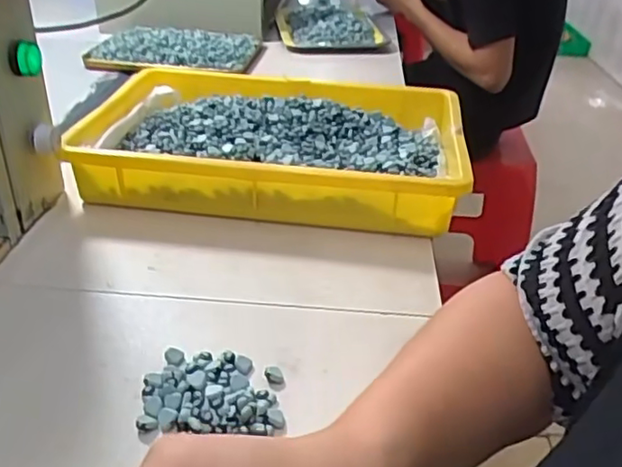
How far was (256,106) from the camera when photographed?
2.266ft

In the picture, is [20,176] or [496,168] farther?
[496,168]

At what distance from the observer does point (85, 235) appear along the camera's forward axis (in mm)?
549

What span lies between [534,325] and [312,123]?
0.409 m

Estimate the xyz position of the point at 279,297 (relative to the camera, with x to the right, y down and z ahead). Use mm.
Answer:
(-24, 48, 476)

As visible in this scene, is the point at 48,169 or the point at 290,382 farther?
the point at 48,169

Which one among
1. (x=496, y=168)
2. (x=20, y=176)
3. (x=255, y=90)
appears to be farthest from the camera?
(x=496, y=168)

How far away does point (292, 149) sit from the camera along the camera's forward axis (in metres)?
0.640

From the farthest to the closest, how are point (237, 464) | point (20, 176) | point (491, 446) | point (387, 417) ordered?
point (20, 176) > point (491, 446) > point (387, 417) > point (237, 464)

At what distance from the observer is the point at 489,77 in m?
1.148

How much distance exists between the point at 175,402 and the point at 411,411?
16.1 cm

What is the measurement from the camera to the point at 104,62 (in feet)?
3.108

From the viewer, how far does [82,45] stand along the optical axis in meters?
1.161

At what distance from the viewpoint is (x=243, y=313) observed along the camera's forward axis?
467 mm

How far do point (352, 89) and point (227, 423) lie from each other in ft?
1.494

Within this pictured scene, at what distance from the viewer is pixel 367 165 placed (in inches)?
23.27

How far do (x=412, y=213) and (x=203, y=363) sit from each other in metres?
0.231

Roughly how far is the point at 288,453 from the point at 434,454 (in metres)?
0.078

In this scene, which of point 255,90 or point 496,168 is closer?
point 255,90

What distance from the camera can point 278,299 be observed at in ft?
1.557

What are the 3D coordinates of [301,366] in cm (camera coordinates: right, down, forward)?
(-0.6, 8.8, 41.6)

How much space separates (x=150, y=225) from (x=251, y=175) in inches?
4.22

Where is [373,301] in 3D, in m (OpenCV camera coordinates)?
(0.048, 0.052, 0.476)
